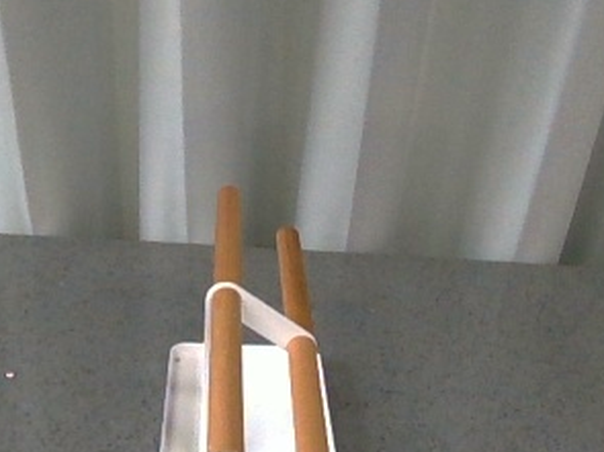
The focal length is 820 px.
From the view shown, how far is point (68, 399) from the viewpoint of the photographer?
0.524 m

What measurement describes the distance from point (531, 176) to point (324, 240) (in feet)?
0.612

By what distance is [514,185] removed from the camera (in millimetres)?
743

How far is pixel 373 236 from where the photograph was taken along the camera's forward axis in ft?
2.509

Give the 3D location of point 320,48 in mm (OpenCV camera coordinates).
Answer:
(13, -142, 677)

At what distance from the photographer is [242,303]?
0.410 m

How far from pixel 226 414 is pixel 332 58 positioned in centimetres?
41.1

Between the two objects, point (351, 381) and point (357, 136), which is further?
point (357, 136)

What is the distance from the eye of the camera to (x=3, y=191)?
0.706 m

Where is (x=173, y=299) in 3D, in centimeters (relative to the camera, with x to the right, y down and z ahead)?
(-10.4, 5.9, 65.0)

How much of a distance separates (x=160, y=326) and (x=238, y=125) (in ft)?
0.631

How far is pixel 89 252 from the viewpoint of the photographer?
2.333ft

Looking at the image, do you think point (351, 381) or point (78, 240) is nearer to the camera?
point (351, 381)

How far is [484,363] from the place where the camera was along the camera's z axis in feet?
2.010

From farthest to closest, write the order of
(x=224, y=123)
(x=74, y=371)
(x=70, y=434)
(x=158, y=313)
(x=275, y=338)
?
(x=224, y=123) > (x=158, y=313) > (x=74, y=371) > (x=70, y=434) > (x=275, y=338)

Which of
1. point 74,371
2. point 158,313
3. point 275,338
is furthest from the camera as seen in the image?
point 158,313

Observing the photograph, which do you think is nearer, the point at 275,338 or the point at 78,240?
the point at 275,338

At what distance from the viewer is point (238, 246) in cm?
46.0

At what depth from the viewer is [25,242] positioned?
720mm

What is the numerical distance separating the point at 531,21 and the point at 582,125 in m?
0.098

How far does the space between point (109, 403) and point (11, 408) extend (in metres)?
0.064

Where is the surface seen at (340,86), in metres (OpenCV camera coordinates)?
(0.030, -0.112, 0.684)
